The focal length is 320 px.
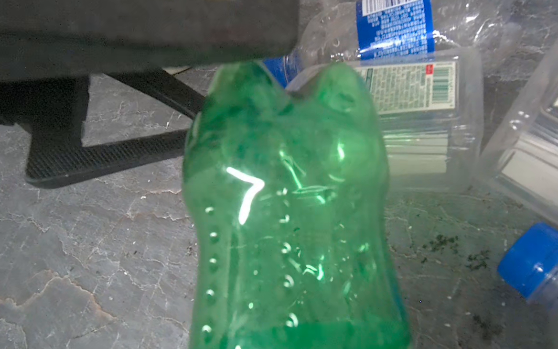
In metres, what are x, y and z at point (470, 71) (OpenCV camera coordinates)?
(0.090, -0.044, 0.146)

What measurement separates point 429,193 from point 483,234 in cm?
3.6

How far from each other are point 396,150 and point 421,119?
0.017m

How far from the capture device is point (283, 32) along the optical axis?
0.077 metres

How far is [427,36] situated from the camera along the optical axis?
17.9cm

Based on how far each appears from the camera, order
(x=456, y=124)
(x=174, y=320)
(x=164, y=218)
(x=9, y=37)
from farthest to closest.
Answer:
(x=164, y=218), (x=174, y=320), (x=456, y=124), (x=9, y=37)

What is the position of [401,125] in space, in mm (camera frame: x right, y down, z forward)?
(58, -21, 149)

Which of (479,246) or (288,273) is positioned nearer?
(288,273)

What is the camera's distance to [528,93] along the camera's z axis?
0.406ft

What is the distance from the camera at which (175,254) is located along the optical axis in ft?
0.777

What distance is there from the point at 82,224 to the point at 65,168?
0.592 ft

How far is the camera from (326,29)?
0.209 m

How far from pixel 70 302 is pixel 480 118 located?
29.6cm

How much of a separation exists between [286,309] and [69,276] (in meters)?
0.268

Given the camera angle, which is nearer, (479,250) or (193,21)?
(193,21)

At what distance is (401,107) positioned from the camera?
0.494ft

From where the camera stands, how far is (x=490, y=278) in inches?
5.98

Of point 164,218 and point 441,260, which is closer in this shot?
point 441,260

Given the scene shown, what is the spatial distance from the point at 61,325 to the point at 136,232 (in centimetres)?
8.1

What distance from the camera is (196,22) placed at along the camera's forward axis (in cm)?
6.7

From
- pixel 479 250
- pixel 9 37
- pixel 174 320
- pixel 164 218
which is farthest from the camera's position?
pixel 164 218

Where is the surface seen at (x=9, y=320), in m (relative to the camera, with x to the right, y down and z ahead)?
(-0.214, 0.111, 0.269)

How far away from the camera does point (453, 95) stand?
143 millimetres
